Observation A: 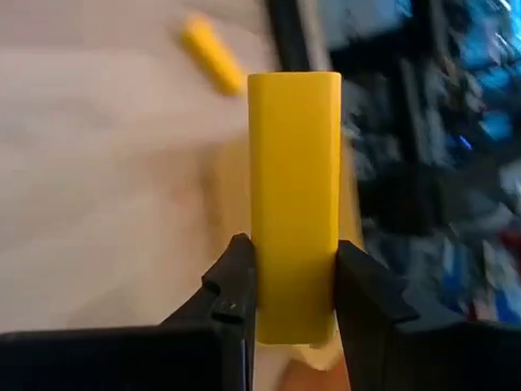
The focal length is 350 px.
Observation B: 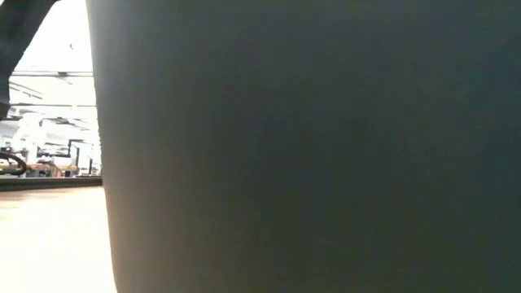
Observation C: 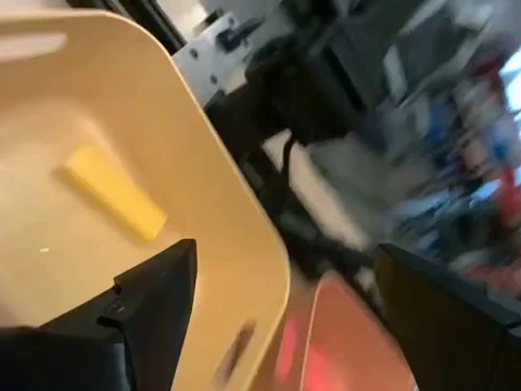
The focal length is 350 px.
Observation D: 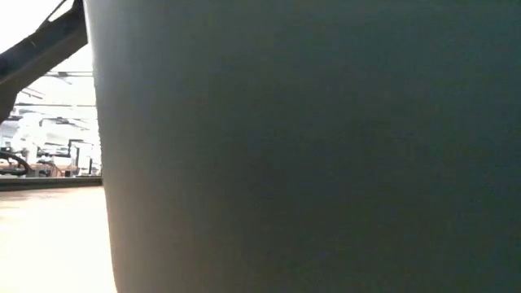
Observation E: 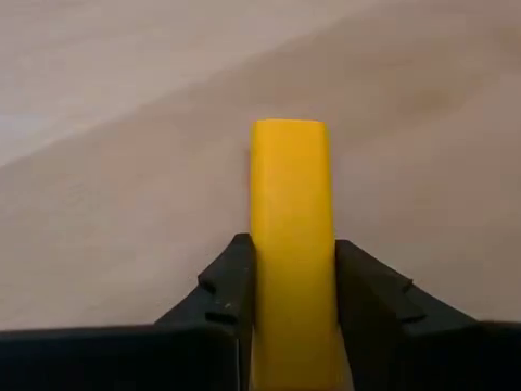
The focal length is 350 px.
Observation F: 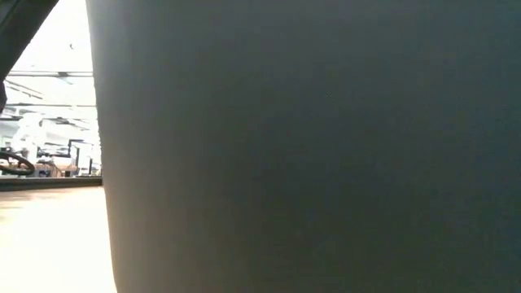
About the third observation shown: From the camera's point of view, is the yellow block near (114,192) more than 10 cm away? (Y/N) Y
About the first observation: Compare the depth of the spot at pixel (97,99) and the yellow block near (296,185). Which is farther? the spot at pixel (97,99)
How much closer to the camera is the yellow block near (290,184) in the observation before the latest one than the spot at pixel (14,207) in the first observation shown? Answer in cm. 6.7 cm
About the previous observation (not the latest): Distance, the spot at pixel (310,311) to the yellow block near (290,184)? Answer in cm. 3.6 cm
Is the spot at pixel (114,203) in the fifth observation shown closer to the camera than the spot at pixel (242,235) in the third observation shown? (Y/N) Y
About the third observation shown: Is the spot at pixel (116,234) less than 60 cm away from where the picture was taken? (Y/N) Y
